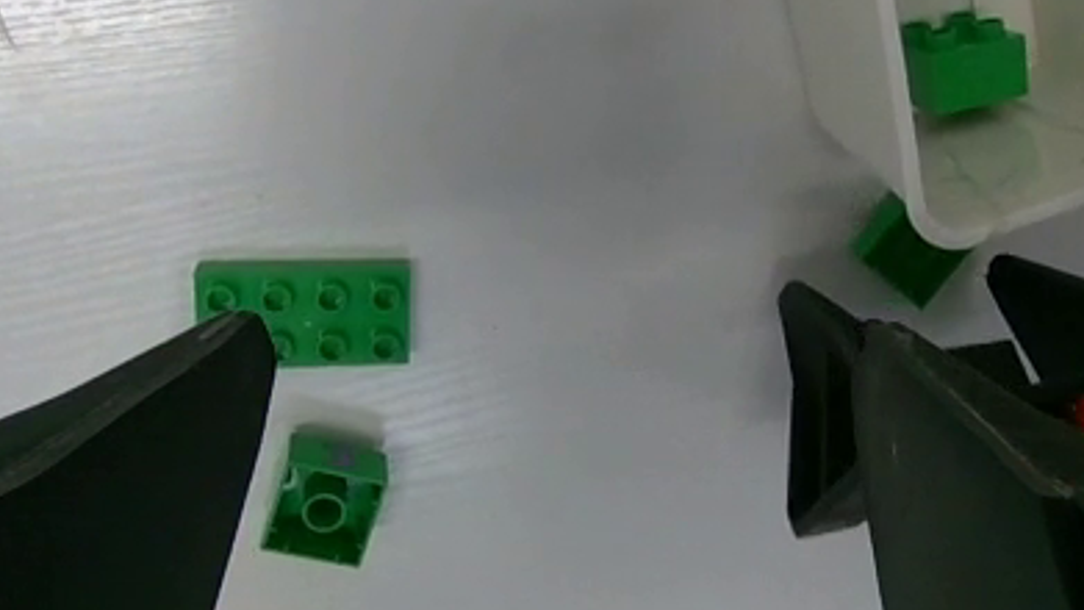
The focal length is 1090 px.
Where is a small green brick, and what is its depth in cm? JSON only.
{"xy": [339, 314], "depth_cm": 33.1}
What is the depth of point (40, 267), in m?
0.318
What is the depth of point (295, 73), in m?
0.318
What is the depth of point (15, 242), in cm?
31.4
